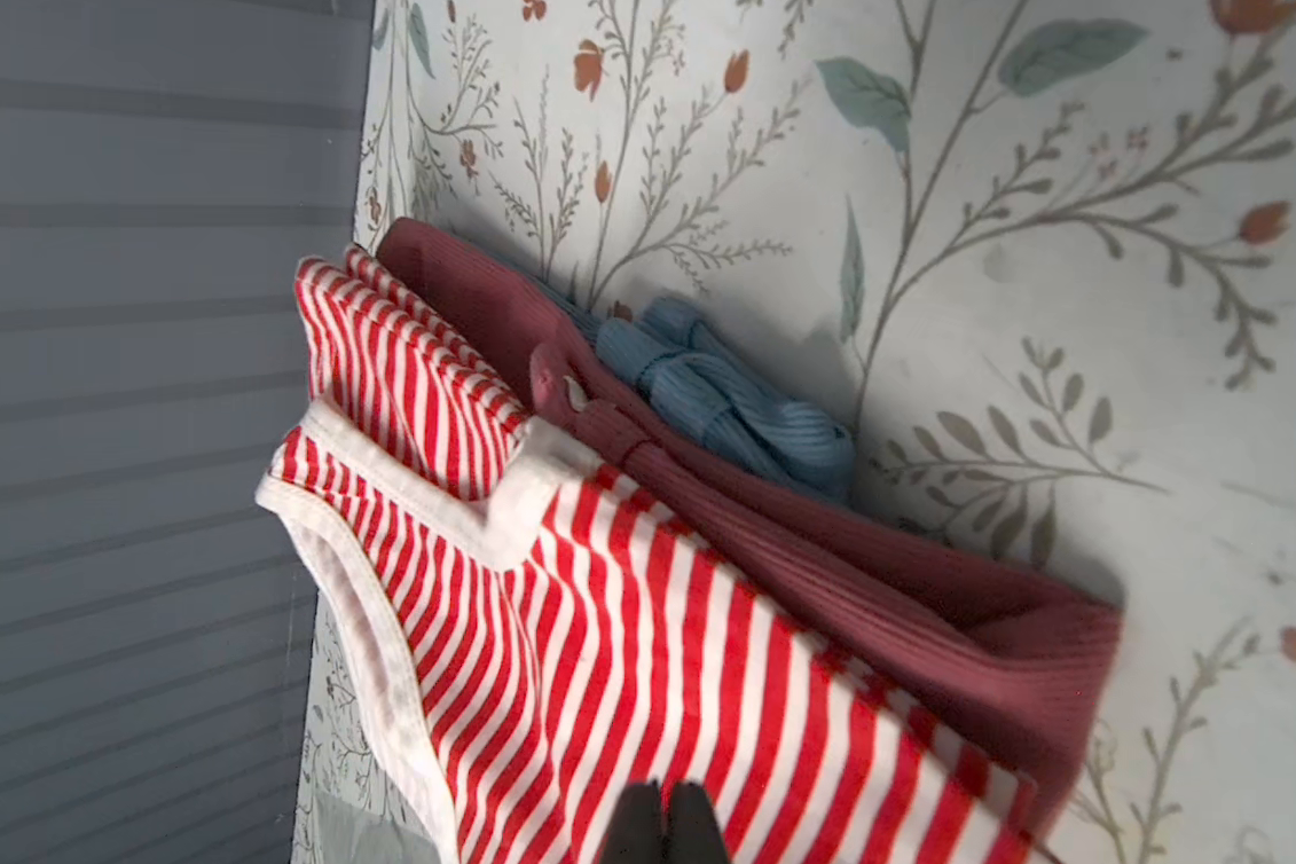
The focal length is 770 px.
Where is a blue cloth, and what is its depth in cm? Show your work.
Location: (634, 347)
Edge pixels: (673, 426), (733, 353)
Size in pixels = √((733 − 673)² + (426 − 353)²) = 94 px
Actual size ≈ 2.3 cm
Distance = focal length × actual size ÷ size in pixels = 770 × 2.3 ÷ 94 = 18.8 cm
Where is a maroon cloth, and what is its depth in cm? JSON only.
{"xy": [994, 643], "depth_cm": 13.3}
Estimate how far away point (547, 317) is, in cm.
23.6
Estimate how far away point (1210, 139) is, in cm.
11.5
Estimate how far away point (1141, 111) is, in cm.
12.1
